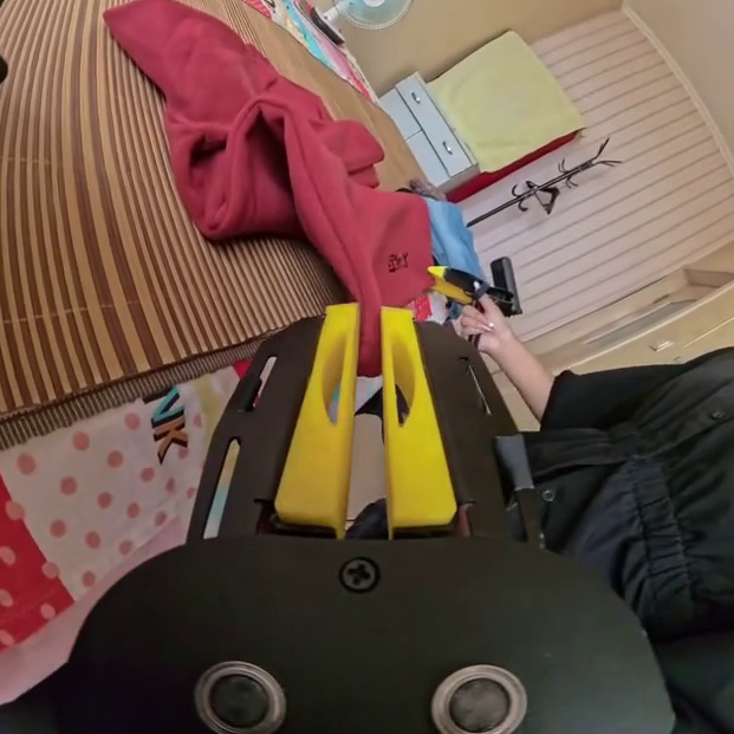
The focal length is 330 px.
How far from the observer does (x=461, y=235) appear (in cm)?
99.7

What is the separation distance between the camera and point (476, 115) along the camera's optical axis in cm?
224.3

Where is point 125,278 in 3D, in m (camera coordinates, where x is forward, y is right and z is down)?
(0.192, -0.170, -0.056)

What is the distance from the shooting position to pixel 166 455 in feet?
0.662

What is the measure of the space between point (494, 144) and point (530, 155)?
0.337 m

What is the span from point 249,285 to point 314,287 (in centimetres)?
10.4

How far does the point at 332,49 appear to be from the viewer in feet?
3.764

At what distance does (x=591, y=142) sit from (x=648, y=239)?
1.064m

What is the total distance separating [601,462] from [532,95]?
10.332 feet

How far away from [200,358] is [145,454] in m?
0.081

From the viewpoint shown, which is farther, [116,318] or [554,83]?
[554,83]

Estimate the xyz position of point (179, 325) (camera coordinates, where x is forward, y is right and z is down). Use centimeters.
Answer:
(22.2, -13.8, -2.7)

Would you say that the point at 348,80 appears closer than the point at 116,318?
No

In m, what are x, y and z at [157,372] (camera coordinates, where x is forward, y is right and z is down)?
(0.199, -0.140, 0.008)

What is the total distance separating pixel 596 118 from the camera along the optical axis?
207.8 centimetres

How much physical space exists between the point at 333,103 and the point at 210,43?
0.735m

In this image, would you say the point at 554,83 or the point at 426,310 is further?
the point at 554,83

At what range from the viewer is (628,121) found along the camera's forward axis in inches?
77.15

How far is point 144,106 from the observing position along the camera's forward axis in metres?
0.227

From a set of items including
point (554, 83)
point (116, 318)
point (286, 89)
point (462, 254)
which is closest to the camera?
point (116, 318)

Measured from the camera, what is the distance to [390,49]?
71.34 inches

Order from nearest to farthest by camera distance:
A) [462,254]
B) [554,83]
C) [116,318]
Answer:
[116,318], [462,254], [554,83]

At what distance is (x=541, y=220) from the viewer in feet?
8.624
